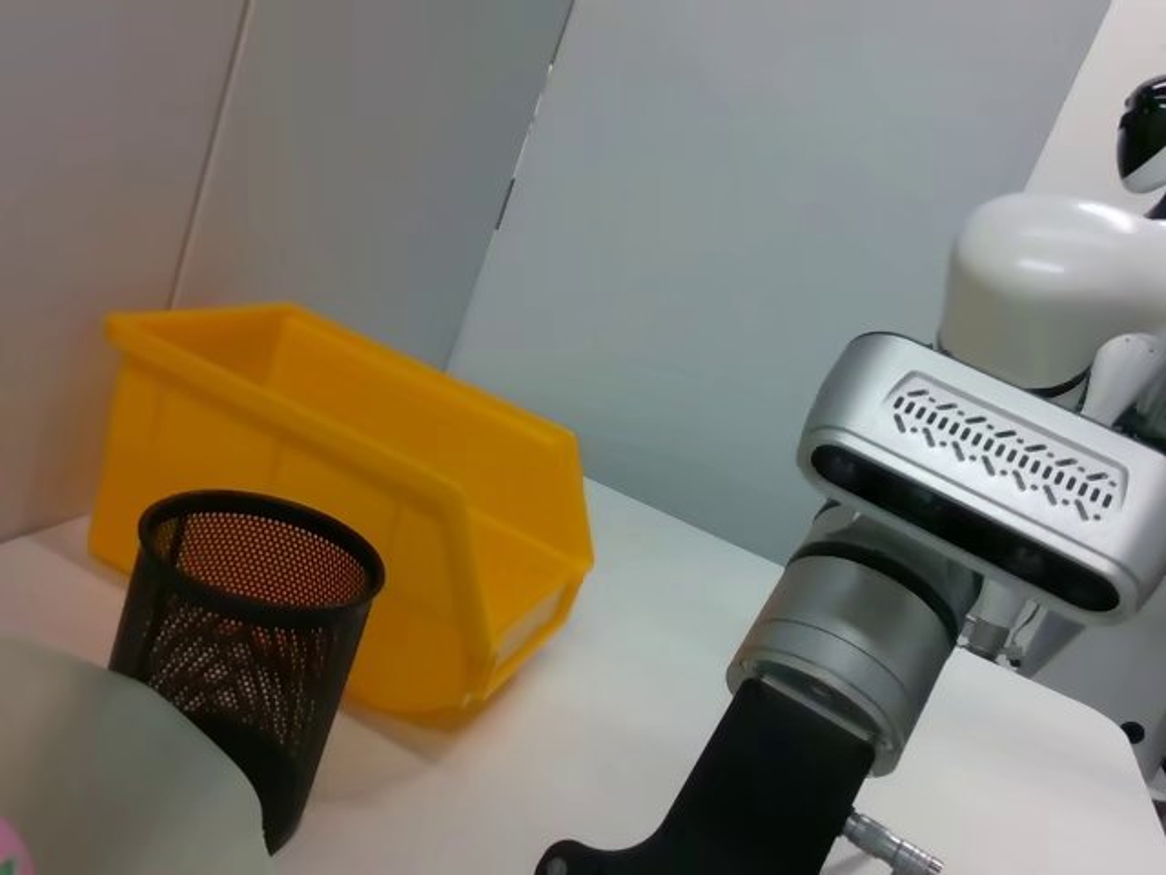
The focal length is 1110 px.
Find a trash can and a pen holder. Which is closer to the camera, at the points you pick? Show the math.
Trash can: pixel (363, 491), depth: about 46.8 cm
Pen holder: pixel (239, 638), depth: about 35.0 cm
Depths: 35.0 < 46.8
Answer: pen holder
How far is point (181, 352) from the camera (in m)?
0.48
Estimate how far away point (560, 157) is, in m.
0.91
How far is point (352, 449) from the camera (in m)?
0.46
